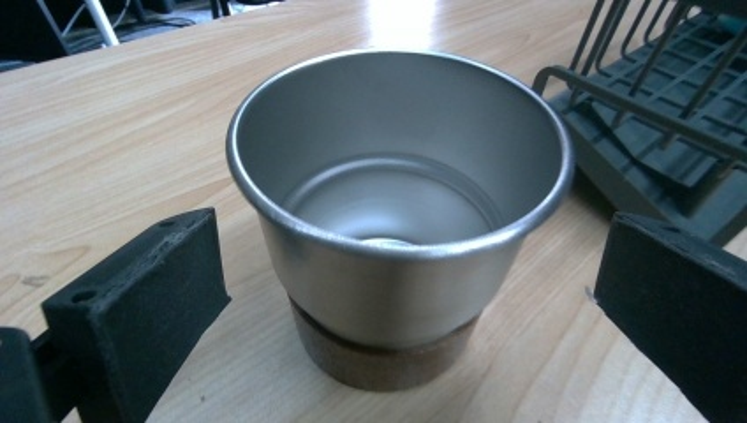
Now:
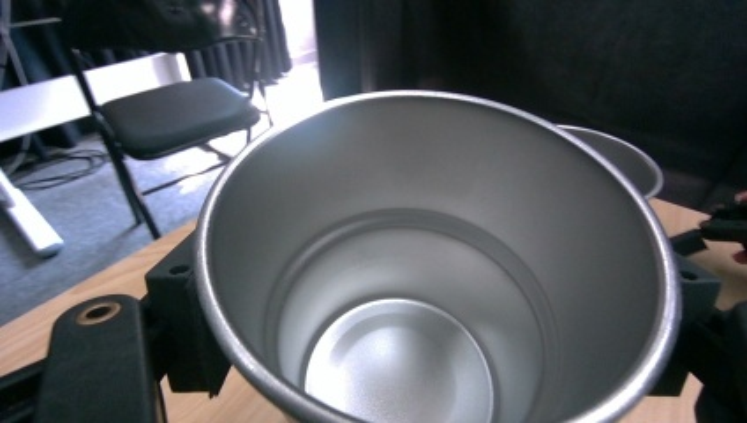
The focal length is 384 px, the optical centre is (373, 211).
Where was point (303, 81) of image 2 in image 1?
out of view
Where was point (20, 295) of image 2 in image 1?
hidden
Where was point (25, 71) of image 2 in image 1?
out of view
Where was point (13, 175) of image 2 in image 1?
[115, 33]
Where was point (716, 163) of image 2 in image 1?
out of view
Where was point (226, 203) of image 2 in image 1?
on the gripper
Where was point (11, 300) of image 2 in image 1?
hidden
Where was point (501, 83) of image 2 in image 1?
out of view
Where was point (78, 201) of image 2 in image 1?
hidden
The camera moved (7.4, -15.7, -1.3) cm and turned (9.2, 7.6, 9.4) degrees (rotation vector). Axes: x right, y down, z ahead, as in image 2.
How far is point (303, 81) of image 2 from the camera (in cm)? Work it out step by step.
In image 1: out of view, so can't triangulate
Depth: about 239.0 cm
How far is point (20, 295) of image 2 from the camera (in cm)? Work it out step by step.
In image 1: hidden, so can't triangulate
Depth: about 110.9 cm
